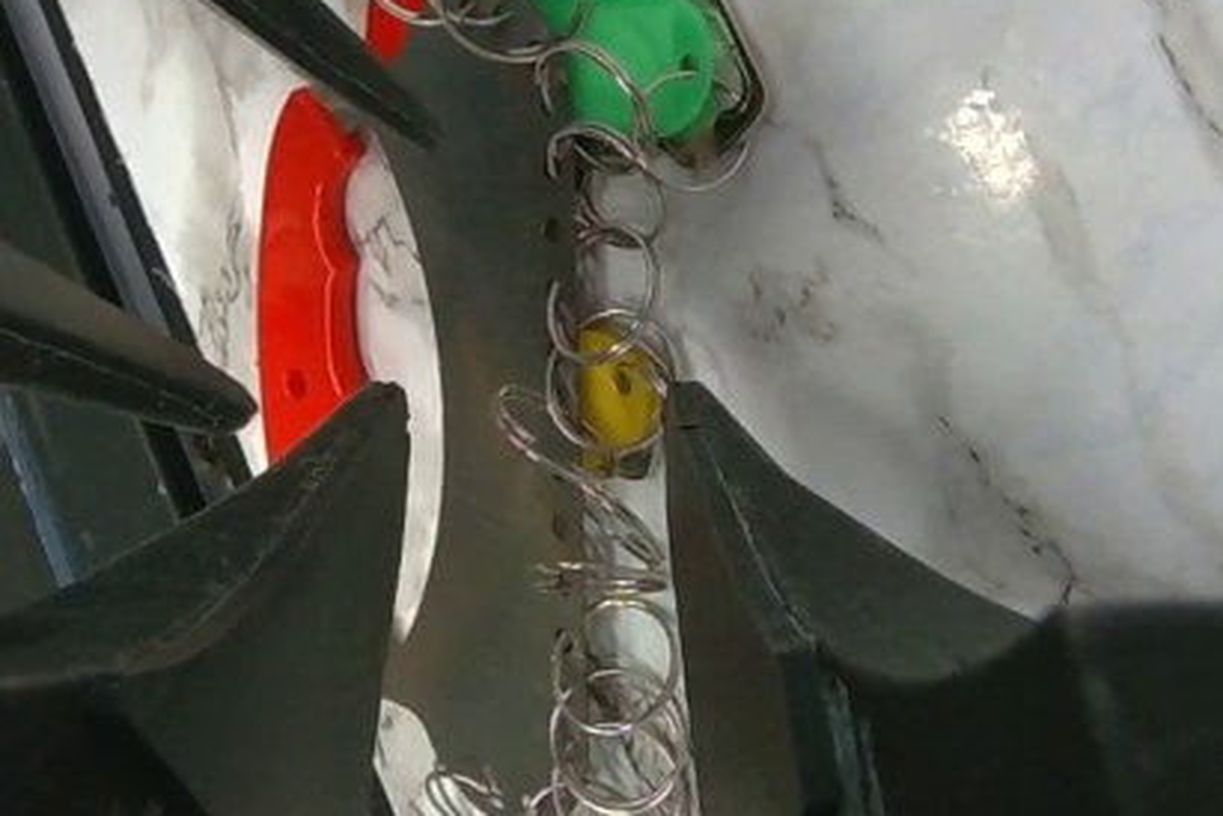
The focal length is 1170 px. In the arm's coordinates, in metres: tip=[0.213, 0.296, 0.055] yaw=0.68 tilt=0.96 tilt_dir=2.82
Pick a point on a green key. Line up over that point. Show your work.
Green key: at (653, 31)
Going straight down, the gripper lands at: (708, 354)
Offset right in the picture ≈ -0.005 m
Offset up in the picture ≈ 0.049 m
Picture right, in the arm's axes = (cos(yaw), sin(yaw)) = (cos(0.68), sin(0.68)) = (0.778, 0.629)
Picture up, in the arm's axes = (-sin(yaw), cos(yaw)) = (-0.629, 0.778)
Move = offset right × picture right + offset up × picture up = -0.005 × (0.778, 0.629) + 0.049 × (-0.629, 0.778) = (-0.035, 0.035) m
Target = tip + move = (0.213, 0.296) + (-0.035, 0.035) = (0.178, 0.331) m
Distance to move = √((-0.035)² + 0.035²) = 0.049 m
Lined up to begin with (within 0.02 m)? 0.049 ≥ 0.02, so no
